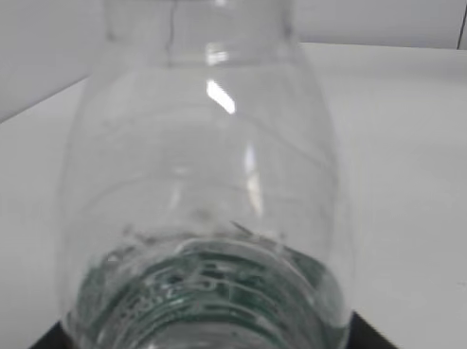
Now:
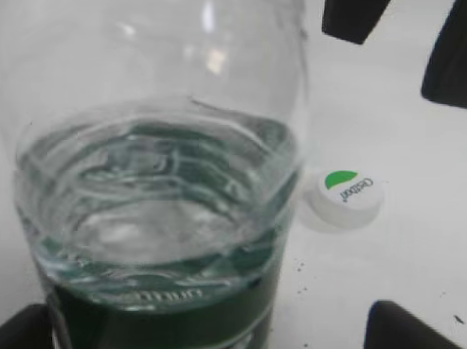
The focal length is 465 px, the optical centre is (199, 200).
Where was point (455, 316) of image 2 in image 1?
out of view
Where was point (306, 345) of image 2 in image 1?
out of view
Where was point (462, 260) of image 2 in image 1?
out of view
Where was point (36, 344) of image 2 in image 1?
on the gripper
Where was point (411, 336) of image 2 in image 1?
on the gripper
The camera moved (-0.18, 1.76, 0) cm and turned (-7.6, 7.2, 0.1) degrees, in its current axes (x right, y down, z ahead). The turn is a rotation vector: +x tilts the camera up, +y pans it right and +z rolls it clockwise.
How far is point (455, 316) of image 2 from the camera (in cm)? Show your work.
Match in image 1: out of view, so can't triangulate
Depth by eye ≈ 18.2 cm
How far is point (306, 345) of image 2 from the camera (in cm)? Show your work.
Match in image 1: out of view, so can't triangulate
Depth by eye ≈ 17.2 cm
